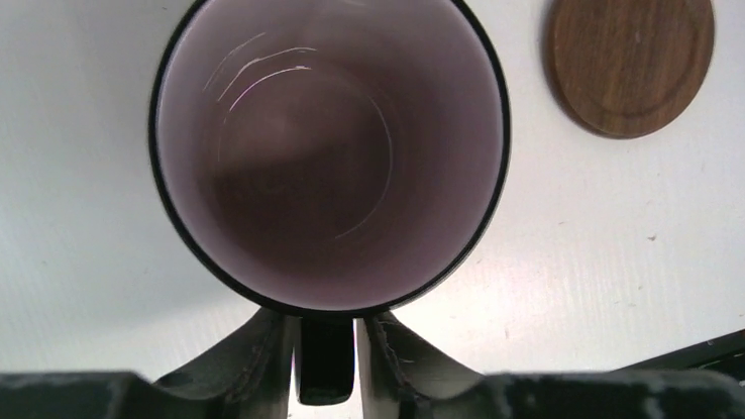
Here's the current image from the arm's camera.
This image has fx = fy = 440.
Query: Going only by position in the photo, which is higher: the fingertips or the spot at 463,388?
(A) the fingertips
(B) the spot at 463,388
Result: A
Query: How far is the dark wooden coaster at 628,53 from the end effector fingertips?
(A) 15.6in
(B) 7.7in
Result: B
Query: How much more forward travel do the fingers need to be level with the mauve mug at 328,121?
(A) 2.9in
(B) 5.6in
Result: A
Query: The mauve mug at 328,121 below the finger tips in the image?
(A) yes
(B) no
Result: B
